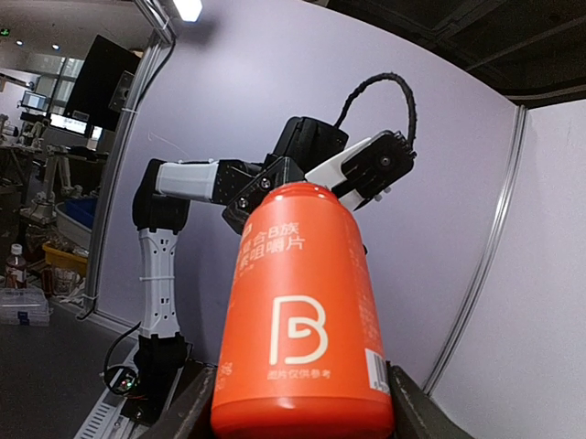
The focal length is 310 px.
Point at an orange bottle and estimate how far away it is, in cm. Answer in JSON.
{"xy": [302, 372], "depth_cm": 6.4}
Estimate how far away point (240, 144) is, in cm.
68.4
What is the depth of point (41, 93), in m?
2.96
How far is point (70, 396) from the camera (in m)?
0.39
